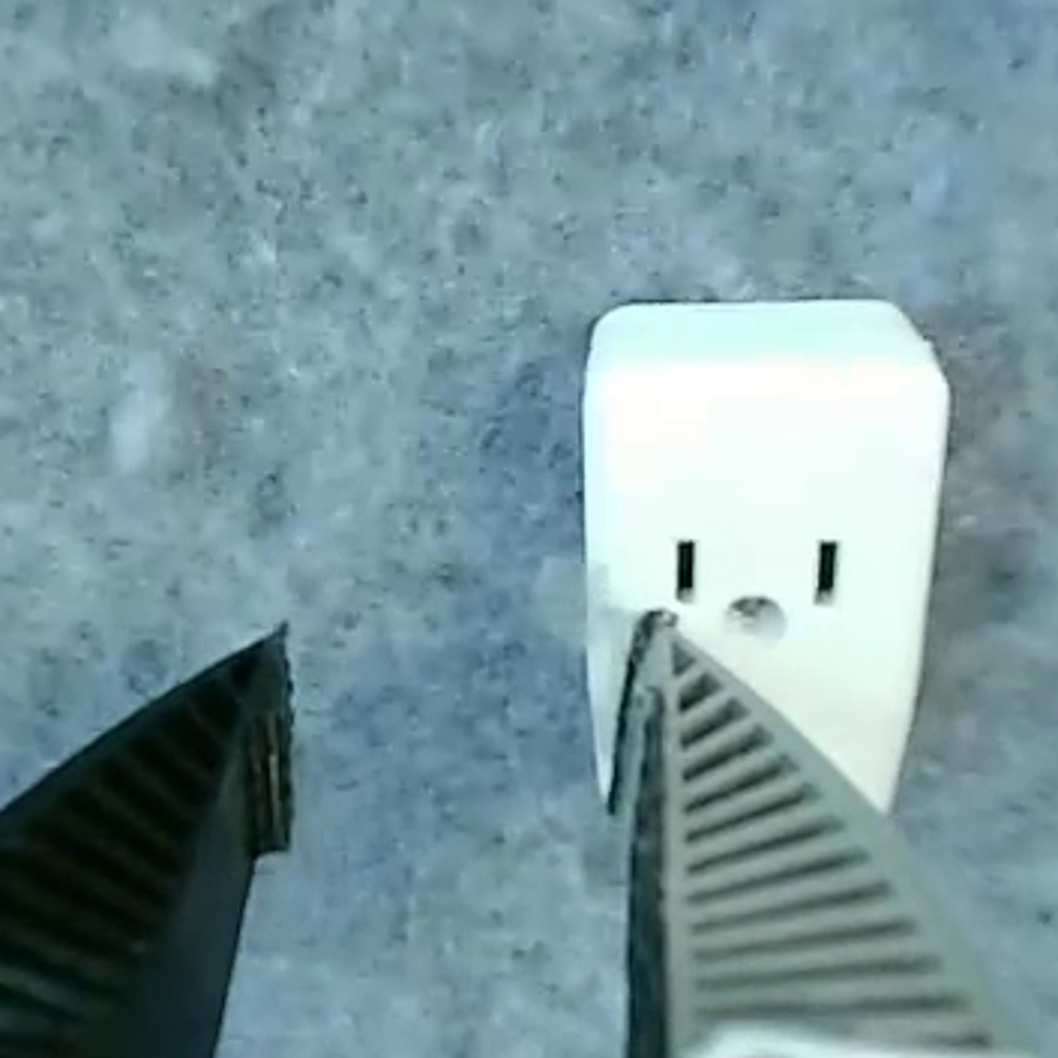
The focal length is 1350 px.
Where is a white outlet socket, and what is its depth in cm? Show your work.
Position in the image: (762, 508)
Edge pixels: (585, 555), (933, 555)
Apparent size = 933 - 585 = 348 px
Physical size ≈ 3.3 cm
Depth = focal length × physical size / apparent size = 1350 × 3.3 / 348 = 12.8 cm
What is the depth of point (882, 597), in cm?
13.2
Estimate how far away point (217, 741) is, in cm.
11.7
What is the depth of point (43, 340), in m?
0.14
